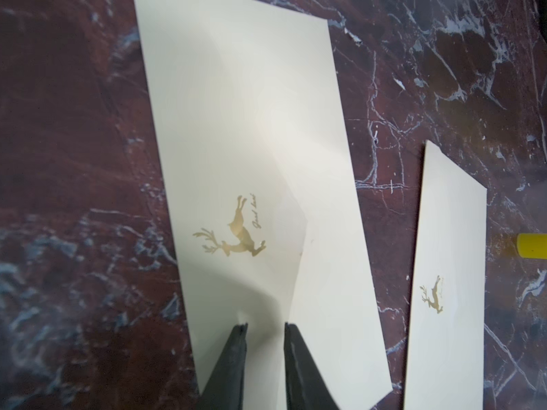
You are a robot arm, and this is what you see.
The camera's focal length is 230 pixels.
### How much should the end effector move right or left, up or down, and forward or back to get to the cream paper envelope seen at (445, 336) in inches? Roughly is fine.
right 5 / down 3 / forward 2

